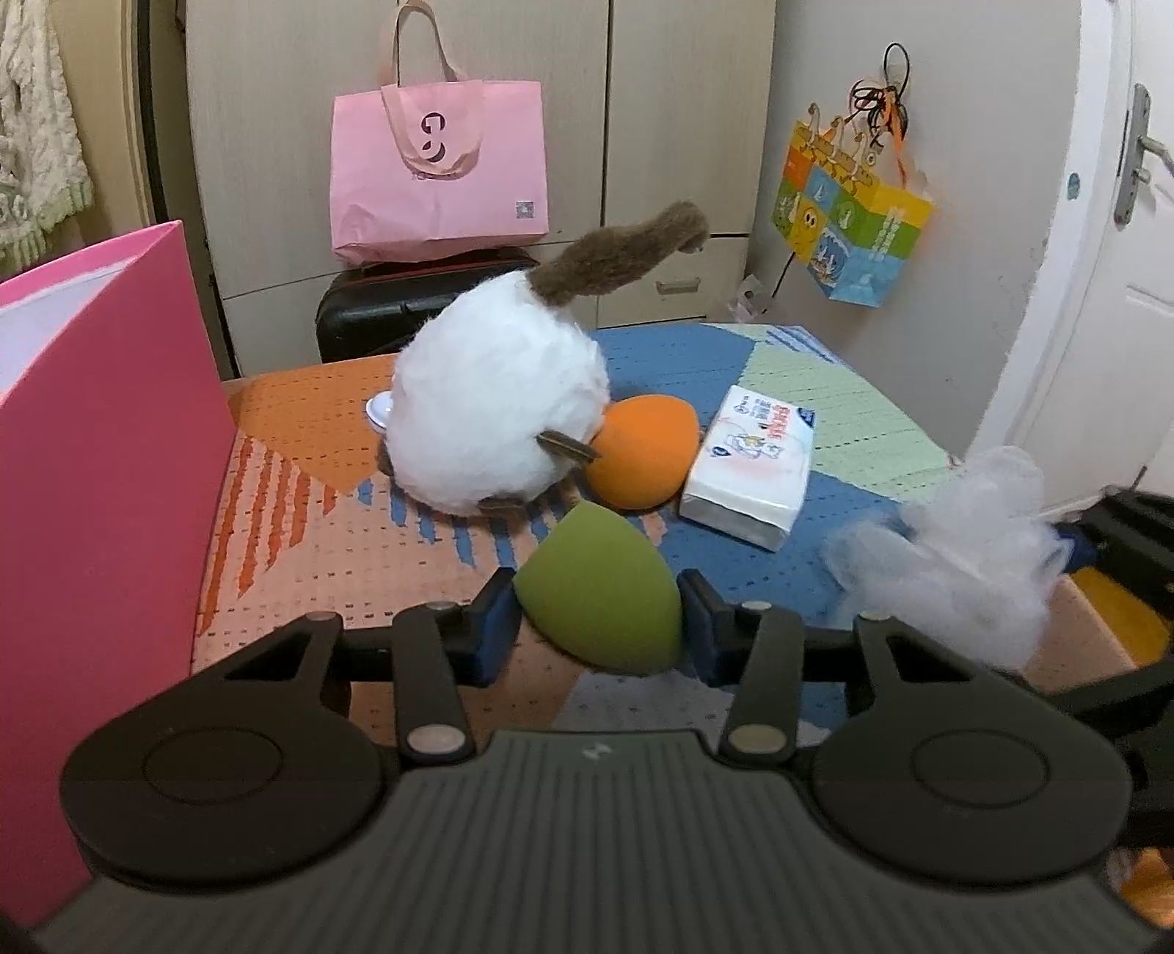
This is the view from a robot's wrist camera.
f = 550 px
Suppose a robot drags the black suitcase at pixel x=381, y=317 a little to the left. Relative to the image, is that away from the centre or toward the centre?
Away from the centre
If the wrist turned the camera toward the colourful bag at pixel x=850, y=206, would it be turning left or right?
Right
Turn the image upside down: which of the green teardrop sponge at pixel x=599, y=599 or the white plush toy would now appear higher?
The green teardrop sponge
Which vertical line of a 3x3 composition grid lies farther from the black suitcase at pixel x=381, y=317: left or right?
Right
If you nudge a selection box from the white plush toy to the tissue pack on this image using arrow keys, do you press left or right?
Right
